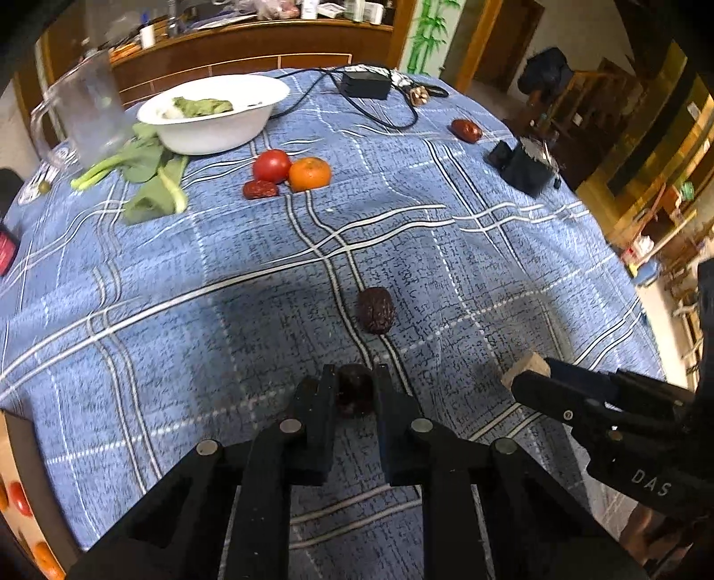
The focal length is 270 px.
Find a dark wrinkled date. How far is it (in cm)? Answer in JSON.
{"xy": [375, 307], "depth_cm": 15.1}
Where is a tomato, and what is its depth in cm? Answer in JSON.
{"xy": [271, 166], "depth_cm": 18.4}
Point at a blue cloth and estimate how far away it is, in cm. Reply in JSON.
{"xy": [145, 341], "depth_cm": 12.7}
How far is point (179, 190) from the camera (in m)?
0.177
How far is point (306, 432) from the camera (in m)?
0.078
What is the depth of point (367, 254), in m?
0.168
